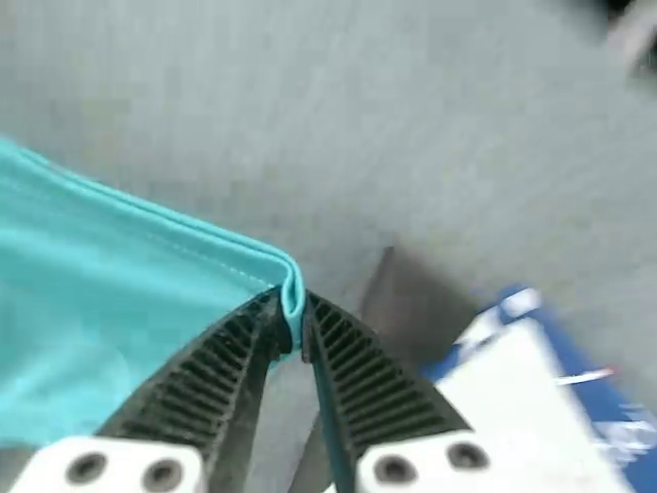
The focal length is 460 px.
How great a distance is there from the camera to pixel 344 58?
0.28 metres

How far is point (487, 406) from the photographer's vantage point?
0.21m

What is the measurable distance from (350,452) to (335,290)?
0.19 m

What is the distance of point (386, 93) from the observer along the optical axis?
0.28 meters

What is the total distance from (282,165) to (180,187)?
58mm

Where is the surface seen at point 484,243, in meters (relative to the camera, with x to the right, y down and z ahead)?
(0.100, 0.002, 0.289)

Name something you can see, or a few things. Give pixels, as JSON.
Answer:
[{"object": "teal shirt", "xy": [114, 308]}]

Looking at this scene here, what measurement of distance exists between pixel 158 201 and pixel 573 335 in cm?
26.5

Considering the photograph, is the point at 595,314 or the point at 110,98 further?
the point at 595,314

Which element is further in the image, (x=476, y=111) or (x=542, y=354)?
(x=476, y=111)

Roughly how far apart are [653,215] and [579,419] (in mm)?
174

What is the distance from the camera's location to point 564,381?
9.06 inches

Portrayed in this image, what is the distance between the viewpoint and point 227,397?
90 millimetres

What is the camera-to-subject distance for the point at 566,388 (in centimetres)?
22.9

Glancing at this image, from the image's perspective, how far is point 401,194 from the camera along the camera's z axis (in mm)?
280

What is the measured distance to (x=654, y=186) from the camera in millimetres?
316

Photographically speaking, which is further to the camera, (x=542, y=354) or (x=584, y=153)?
(x=584, y=153)

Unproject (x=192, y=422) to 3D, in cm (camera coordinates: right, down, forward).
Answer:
(-2.3, 3.3, 8.4)
